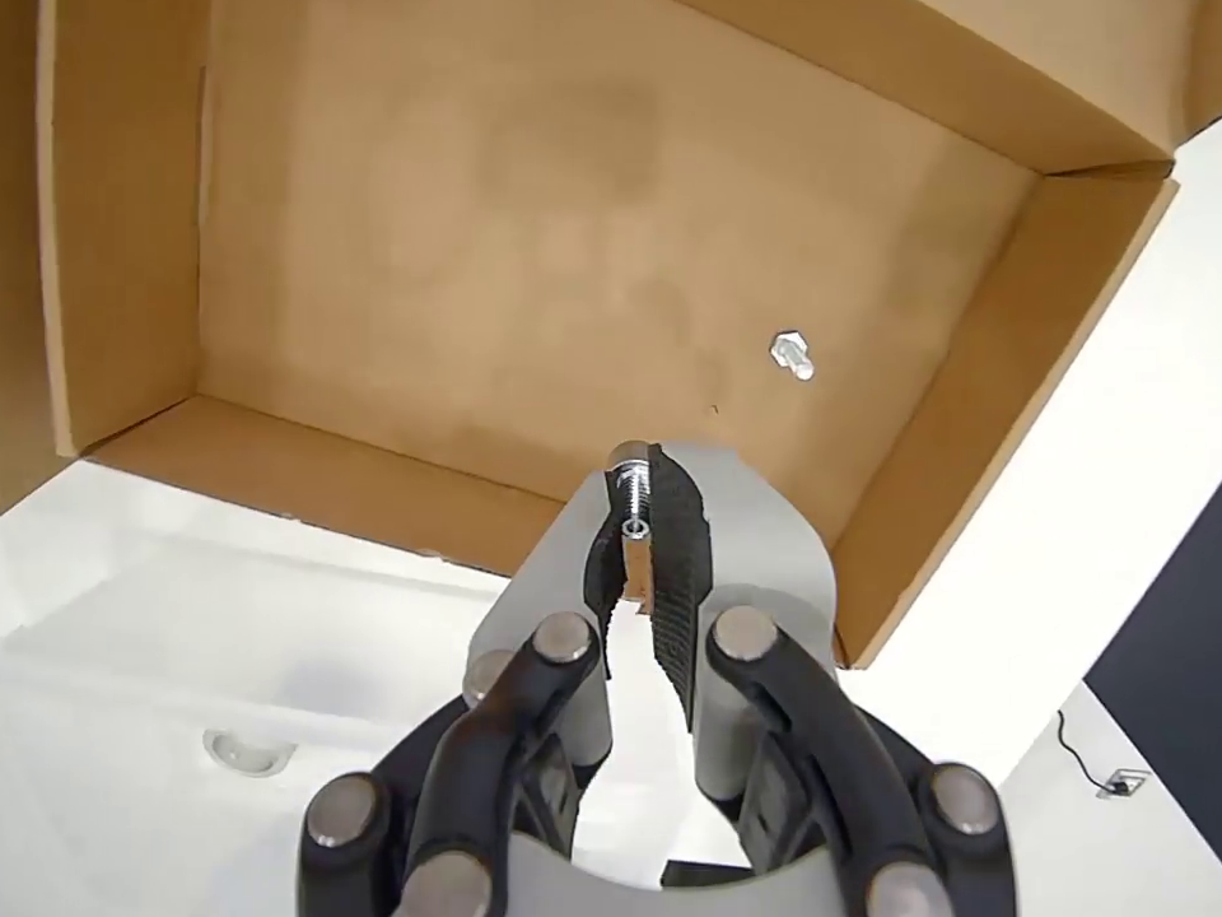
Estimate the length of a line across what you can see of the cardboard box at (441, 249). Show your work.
True size ≈ 33.5 cm
Opposite edges: (45, 249), (1138, 249)
Size in the image = 1138 - 45 = 1093 px
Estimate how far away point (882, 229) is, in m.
0.24
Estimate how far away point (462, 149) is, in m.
0.22
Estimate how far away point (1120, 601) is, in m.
0.33
